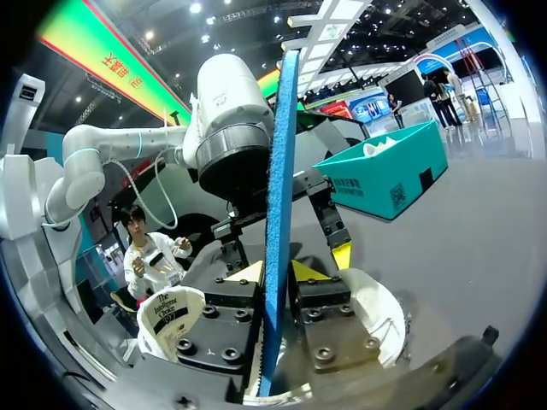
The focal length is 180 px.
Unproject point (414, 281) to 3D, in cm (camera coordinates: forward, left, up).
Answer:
(16.3, -17.4, -10.9)

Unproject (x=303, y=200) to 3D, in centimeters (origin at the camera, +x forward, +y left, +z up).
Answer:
(86.1, -12.5, -1.7)

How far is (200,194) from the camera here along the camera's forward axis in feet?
7.948

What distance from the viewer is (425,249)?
0.196 metres

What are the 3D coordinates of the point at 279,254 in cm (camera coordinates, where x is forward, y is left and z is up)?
(8.0, -0.1, -2.7)

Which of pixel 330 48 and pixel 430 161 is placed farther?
pixel 330 48

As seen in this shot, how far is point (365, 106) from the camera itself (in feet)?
19.373

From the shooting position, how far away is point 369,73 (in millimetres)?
5738

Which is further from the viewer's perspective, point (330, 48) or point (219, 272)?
point (330, 48)

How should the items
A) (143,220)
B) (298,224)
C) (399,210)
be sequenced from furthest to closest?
(143,220)
(298,224)
(399,210)

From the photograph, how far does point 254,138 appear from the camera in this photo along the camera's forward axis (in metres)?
0.128

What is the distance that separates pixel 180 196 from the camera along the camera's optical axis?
2362mm

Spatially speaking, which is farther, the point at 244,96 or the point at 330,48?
the point at 330,48

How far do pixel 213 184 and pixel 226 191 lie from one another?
19 millimetres

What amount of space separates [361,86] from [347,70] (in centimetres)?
91.1

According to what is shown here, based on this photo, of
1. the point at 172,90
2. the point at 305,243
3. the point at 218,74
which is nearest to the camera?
the point at 218,74

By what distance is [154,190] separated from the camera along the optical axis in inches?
89.81

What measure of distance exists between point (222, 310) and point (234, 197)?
12.3cm

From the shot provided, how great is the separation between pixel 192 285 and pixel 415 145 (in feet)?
2.339

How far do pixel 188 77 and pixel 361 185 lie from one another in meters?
6.318

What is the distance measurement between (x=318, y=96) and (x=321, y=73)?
1017 millimetres

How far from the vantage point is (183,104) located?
5441mm

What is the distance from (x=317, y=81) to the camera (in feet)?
20.392
